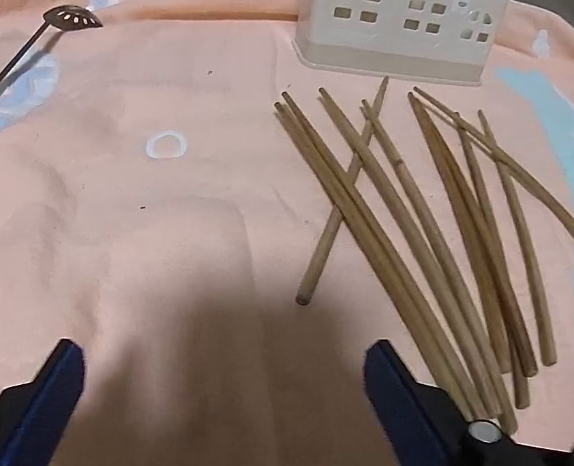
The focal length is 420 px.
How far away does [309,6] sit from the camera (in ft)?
1.02

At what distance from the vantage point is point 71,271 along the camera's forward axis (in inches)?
7.05

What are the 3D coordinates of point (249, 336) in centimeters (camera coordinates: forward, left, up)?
(17.6, 1.5, -4.4)

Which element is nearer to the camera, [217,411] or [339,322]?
[217,411]

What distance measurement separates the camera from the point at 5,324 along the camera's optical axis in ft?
0.51

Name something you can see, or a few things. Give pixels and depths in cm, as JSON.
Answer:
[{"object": "peach towel", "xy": [112, 230], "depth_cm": 19.9}]

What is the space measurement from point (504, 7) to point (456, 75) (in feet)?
0.29

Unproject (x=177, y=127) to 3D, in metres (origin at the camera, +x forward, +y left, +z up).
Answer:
(0.261, 0.070, 0.069)

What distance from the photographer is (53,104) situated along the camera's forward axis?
10.03 inches

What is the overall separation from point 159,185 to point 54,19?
0.24 metres

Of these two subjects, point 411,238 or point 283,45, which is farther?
point 283,45

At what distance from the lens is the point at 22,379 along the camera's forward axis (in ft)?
0.46

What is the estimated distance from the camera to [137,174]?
22.7 cm

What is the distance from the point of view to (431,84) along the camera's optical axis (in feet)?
1.18

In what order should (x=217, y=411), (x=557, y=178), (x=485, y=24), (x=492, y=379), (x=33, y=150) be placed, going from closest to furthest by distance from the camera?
1. (x=217, y=411)
2. (x=492, y=379)
3. (x=33, y=150)
4. (x=557, y=178)
5. (x=485, y=24)

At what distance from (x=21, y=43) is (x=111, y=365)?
0.32 meters

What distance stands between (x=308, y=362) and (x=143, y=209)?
114 mm

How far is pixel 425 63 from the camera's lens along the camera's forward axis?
0.35 m
